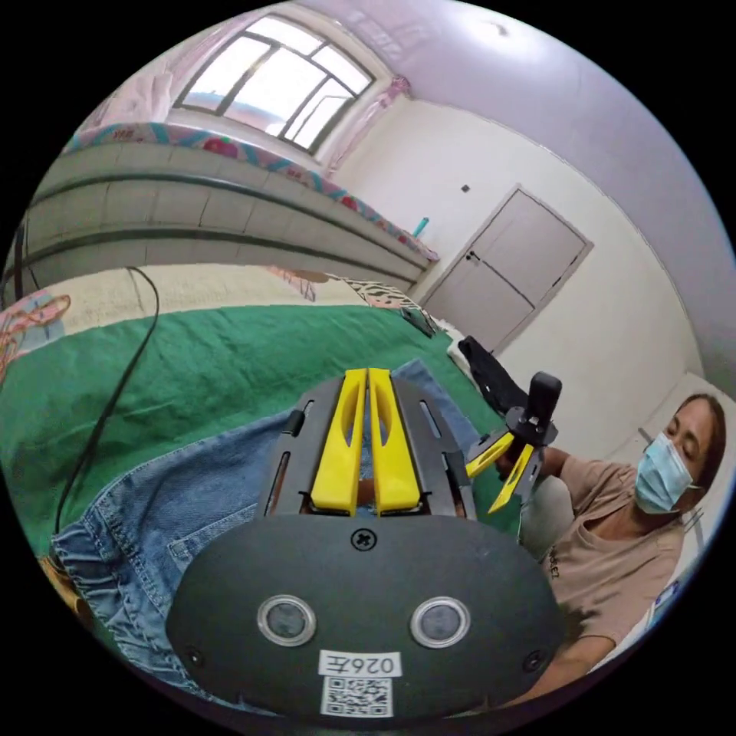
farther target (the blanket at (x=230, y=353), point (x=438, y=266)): point (x=438, y=266)
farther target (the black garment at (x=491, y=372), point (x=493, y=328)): point (x=493, y=328)
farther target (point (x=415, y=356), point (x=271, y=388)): point (x=415, y=356)
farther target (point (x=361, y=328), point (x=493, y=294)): point (x=493, y=294)
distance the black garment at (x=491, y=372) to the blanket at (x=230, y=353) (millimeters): 1169
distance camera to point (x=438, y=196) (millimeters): 2465
